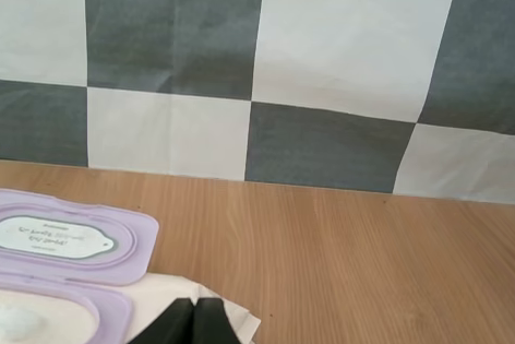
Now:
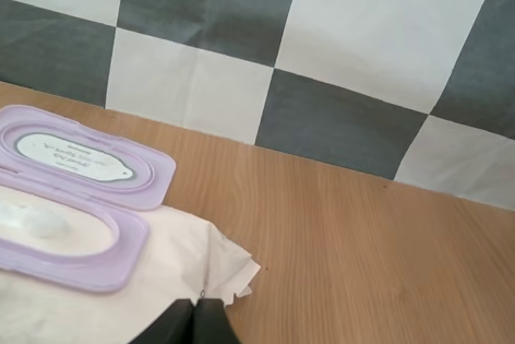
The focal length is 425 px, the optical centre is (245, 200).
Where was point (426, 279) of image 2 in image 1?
[440, 297]
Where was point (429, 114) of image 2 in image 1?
[416, 122]
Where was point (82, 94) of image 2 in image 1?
[64, 158]
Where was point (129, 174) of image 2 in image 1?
[110, 244]
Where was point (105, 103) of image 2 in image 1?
[88, 163]
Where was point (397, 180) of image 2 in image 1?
[396, 193]
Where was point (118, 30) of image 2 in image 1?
[89, 89]
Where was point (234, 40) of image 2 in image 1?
[206, 81]
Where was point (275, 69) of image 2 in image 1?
[252, 102]
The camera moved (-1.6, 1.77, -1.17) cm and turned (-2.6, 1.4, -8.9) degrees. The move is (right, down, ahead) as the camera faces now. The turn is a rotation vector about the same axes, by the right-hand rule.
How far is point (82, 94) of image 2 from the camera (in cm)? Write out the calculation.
Match in image 1: (64, 158)
Lens distortion: small
With the camera's turn undone = (64, 158) rotated by (2.6, -1.4, 8.9) degrees = (61, 109)
Parallax in x = 61 − 82 = -21 px
Pixels from centre = 61 − 245 = -184 px
Depth = (focal length × move right − pixels from centre × move ahead) / parallax = (425 × (-1.6) − (-184) × (-1.17)) / (-21) = (-680 − 215.28) / (-21) = -895.28 / (-21) = 42.6 cm
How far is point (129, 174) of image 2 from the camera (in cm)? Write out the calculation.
Match in image 1: (110, 244)
Lens distortion: small
With the camera's turn undone = (110, 244) rotated by (2.6, -1.4, 8.9) degrees = (95, 203)
Parallax in x = 95 − 129 = -34 px
Pixels from centre = 95 − 245 = -150 px
Depth = (focal length × move right − pixels from centre × move ahead) / parallax = (425 × (-1.6) − (-150) × (-1.17)) / (-34) = (-680 − 175.5) / (-34) = -855.5 / (-34) = 25.2 cm
